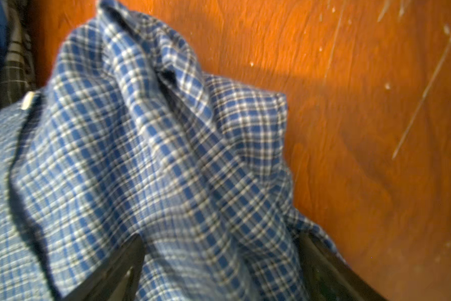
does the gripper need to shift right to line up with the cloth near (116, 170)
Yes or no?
No.
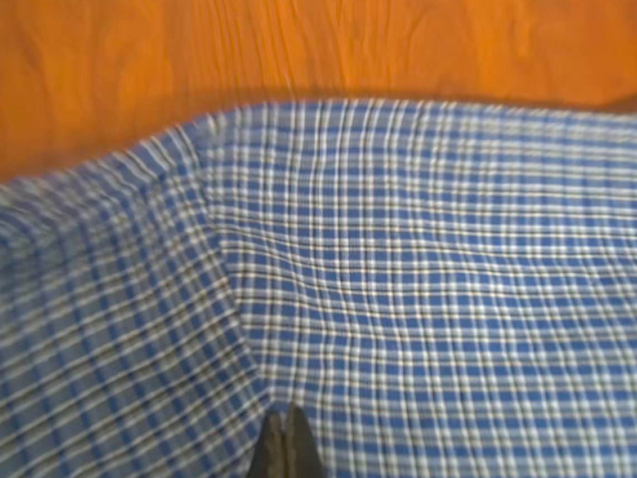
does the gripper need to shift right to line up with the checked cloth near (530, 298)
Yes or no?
Yes.
